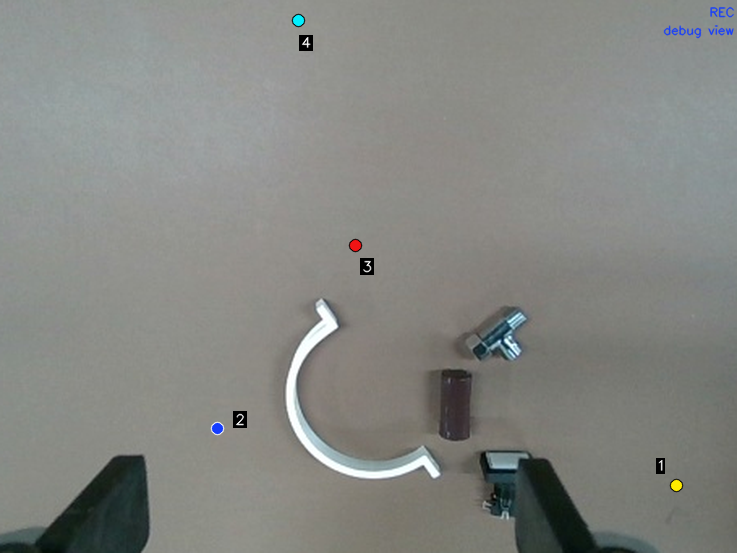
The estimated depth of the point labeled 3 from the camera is 0.59 m.
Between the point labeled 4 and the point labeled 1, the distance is 0.58 m.
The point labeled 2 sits 0.61 m from the camera.
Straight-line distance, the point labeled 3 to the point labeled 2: 0.22 m.
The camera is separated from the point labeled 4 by 0.55 m.
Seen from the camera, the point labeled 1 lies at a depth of 0.63 m.
